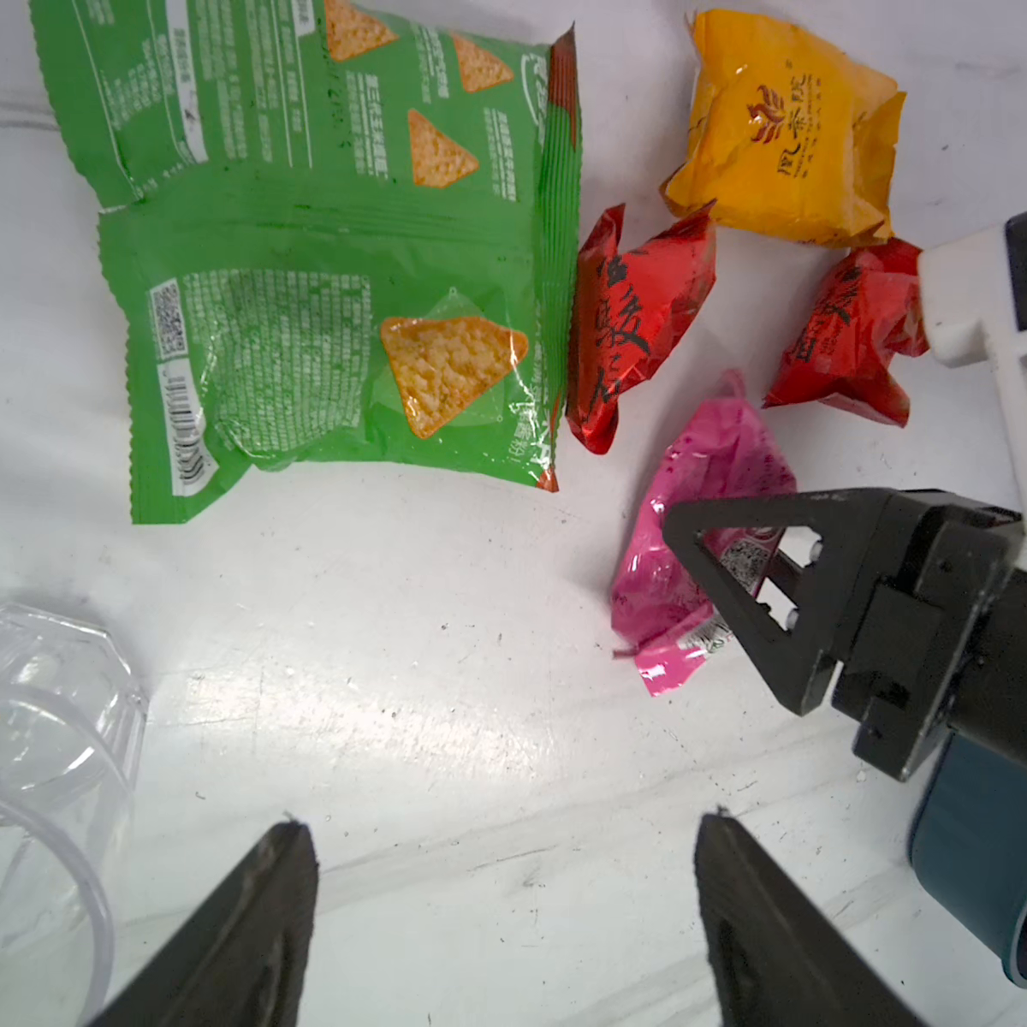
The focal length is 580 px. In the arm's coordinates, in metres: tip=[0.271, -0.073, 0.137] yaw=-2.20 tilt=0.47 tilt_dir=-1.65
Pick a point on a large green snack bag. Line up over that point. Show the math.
Large green snack bag: pixel (333, 267)
Going straight down, the gripper lands at: (342, 589)
Offset right in the image ≈ -0.005 m
Offset up in the image ≈ 0.093 m
Image right, in the arm's axes = (cos(yaw), sin(yaw)) = (cos(-2.20), sin(-2.20)) = (-0.589, -0.808)
Image up, in the arm's axes = (-sin(yaw), cos(yaw)) = (0.808, -0.589)
Move = offset right * image right + offset up * image up = -0.005 * (-0.589, -0.808) + 0.093 * (0.808, -0.589) = (0.078, -0.051) m
Goal = tip + move = (0.271, -0.073) + (0.078, -0.051) = (0.349, -0.124) m
Distance to move = sqrt(0.078^2 + (-0.051)^2) = 0.093 m
Lined up to begin with (within 0.02 m)? 0.093 >= 0.02, so no
